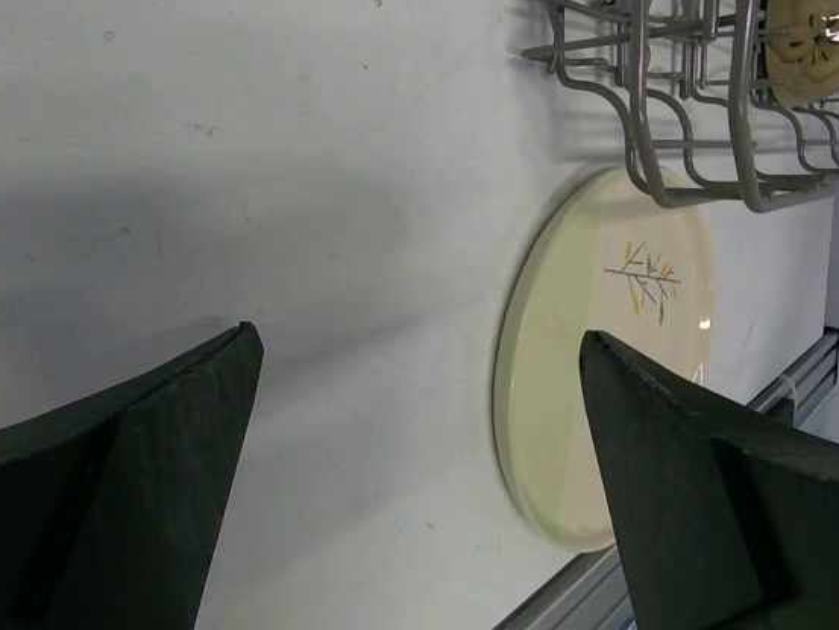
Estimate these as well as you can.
* **closest to claw, the small cup @ (832, 6) or the cream plate @ (619, 264):** The cream plate.
* **Euclidean distance to the dish rack @ (616, 6) from fingertips:** 21.7 cm.
